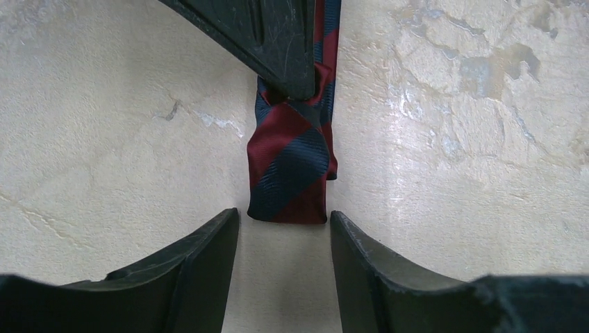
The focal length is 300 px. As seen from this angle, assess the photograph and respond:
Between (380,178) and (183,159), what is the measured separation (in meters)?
0.10

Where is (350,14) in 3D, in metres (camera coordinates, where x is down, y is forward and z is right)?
(-0.088, 0.170, 0.030)

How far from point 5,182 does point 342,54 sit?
7.49 inches

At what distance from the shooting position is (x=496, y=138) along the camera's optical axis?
0.16 m

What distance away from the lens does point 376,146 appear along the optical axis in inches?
6.34

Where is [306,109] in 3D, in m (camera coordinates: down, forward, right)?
(-0.026, 0.137, 0.004)

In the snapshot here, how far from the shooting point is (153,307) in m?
0.06

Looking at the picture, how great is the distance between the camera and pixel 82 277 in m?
0.15

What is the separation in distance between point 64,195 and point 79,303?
141 mm

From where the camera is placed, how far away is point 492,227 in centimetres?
15.7

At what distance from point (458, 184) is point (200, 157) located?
0.14m

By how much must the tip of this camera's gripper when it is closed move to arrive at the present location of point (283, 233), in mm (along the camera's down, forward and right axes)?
(9, 6, 0)

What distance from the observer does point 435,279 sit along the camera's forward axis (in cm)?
7.0

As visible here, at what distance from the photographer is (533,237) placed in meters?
0.16

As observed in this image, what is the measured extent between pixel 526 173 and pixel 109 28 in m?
0.24

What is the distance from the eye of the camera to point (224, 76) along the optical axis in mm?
164

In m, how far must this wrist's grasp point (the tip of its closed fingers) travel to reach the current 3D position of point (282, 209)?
0.01

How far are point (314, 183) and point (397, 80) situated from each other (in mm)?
81

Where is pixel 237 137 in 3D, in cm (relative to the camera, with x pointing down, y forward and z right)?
(-1.6, 16.0, -3.2)

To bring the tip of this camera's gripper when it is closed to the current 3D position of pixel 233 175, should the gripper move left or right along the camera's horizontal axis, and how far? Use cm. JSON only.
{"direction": "left", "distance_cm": 2.7}

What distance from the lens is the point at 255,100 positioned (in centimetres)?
14.8

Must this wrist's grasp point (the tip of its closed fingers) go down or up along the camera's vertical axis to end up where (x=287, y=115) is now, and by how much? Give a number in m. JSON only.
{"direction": "up", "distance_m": 0.047}
